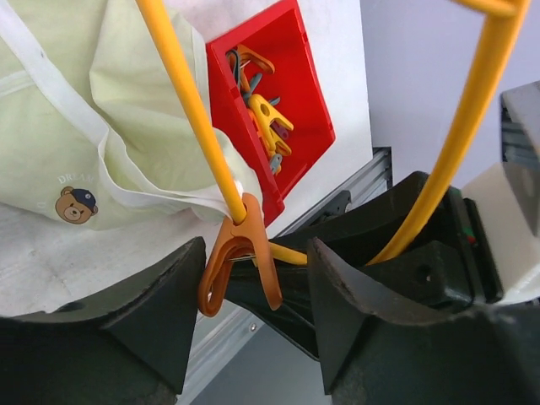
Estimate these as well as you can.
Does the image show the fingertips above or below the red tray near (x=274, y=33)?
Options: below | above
below
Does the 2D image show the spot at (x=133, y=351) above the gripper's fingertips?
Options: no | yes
no
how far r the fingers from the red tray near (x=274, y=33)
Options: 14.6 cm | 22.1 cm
22.1 cm
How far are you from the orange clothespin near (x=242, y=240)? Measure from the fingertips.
1.2 cm
